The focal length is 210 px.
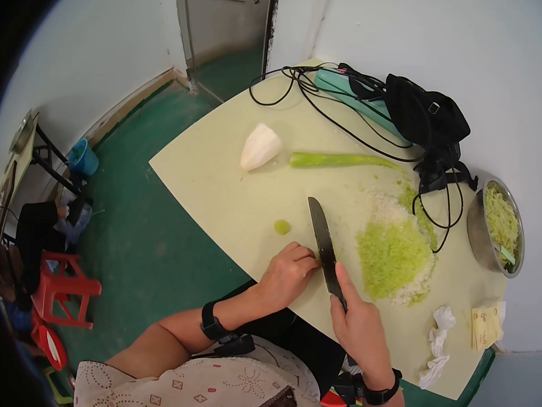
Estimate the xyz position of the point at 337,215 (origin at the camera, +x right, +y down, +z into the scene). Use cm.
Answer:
(12.4, 2.2, 37.3)

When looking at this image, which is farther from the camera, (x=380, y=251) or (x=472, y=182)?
(x=472, y=182)

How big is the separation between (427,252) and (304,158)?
0.293m

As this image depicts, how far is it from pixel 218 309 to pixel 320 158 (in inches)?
12.78

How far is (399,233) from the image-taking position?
31.9 cm

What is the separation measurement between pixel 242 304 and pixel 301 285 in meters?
0.094

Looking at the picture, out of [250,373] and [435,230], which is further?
[435,230]

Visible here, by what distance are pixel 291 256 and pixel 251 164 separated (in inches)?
7.03

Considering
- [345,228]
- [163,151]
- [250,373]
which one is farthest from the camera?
[163,151]

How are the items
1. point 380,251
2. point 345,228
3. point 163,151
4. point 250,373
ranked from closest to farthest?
point 250,373
point 380,251
point 345,228
point 163,151

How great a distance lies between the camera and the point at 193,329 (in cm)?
27.1

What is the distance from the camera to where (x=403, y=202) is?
0.370 metres

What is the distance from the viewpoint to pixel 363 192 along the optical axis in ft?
1.270

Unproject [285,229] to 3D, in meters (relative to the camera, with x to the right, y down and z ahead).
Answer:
(0.024, 0.044, 0.353)

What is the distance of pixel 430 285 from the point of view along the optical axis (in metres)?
0.317

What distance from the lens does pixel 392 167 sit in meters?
0.412

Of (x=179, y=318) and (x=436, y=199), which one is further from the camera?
(x=436, y=199)

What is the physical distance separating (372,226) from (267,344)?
1.125 ft

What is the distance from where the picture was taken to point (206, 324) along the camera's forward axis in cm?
27.3

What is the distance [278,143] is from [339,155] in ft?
0.428

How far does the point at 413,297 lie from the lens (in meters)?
0.302

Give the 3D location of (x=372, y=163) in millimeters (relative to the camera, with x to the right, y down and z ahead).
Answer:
(216, -87, 406)

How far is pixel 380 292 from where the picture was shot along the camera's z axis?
0.308 m
